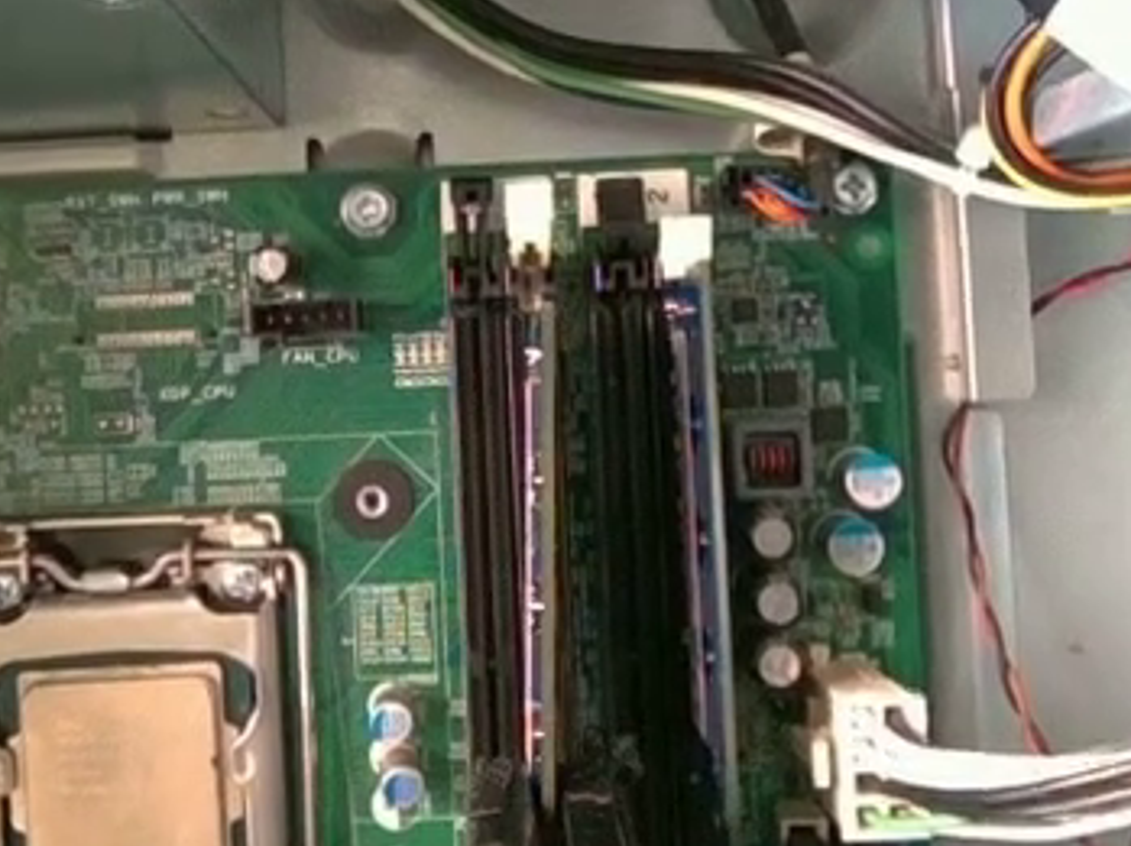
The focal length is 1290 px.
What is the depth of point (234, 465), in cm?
19.4
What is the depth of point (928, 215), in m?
0.200
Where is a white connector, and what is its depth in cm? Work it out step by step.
Position in the image: (860, 705)
Edge pixels: (863, 661), (873, 839)
Span in the image = √((873 − 863)² + (839 − 661)²) = 178 px
Physical span ≈ 2.3 cm
Depth = focal length × physical span / span in the image = 1290 × 2.3 / 178 = 16.7 cm
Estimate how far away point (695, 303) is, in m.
0.169
